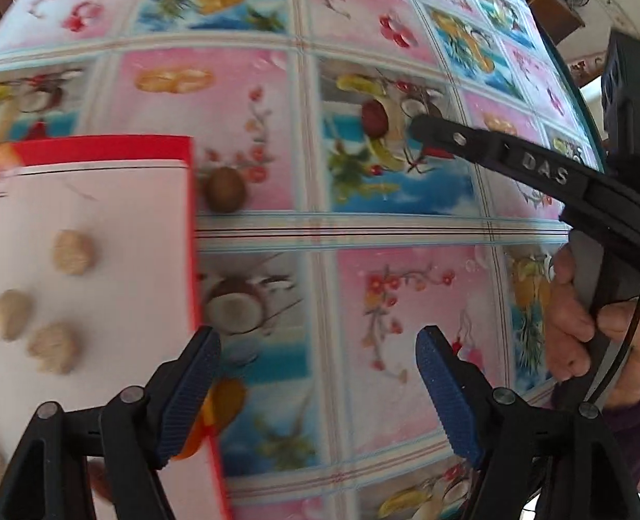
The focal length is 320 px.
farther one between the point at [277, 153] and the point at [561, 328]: the point at [277, 153]
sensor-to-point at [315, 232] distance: 17 cm
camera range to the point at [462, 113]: 23 cm
